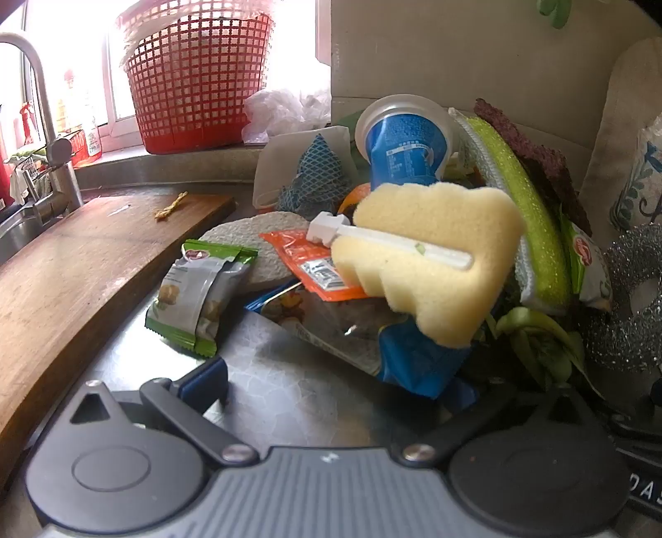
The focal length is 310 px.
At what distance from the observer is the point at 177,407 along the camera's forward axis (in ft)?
0.24

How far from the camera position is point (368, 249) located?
9.0 cm

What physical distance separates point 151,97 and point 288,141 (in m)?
0.19

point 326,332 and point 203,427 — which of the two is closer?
point 203,427

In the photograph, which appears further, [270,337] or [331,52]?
[331,52]

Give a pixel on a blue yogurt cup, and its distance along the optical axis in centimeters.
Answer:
[408,149], 15.4 centimeters

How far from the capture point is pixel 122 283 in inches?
6.68

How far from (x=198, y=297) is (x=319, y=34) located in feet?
1.35

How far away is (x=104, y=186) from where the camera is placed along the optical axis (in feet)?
1.31

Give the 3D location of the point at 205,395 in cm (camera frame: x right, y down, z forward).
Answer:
(-4.8, 4.0, 10.7)

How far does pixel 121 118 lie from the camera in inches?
18.44

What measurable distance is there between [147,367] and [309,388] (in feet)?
0.29

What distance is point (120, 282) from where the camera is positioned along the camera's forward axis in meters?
0.17

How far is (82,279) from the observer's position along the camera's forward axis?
0.18m

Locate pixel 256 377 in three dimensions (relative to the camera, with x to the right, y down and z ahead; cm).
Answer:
(-3.5, 4.2, 14.1)

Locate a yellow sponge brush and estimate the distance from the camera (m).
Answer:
[429,265], 0.076 m

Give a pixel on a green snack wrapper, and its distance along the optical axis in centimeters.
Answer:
(198, 294), 14.3 centimeters

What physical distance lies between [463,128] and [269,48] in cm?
30.0

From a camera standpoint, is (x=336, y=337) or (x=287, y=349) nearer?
(x=336, y=337)

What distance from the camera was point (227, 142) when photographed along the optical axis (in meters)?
0.34

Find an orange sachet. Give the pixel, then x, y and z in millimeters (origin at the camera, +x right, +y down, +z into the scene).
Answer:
[314,265], at (-6, -10, 121)
